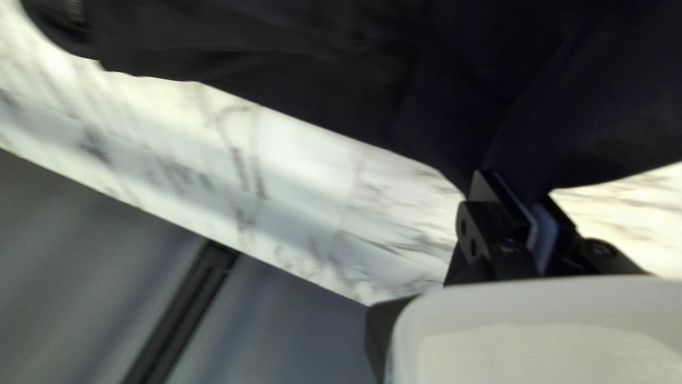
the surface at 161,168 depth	48.0 cm
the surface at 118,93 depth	39.8 cm
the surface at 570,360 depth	6.7 cm
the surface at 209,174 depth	45.4 cm
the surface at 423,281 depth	47.6 cm
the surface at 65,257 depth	55.2 cm
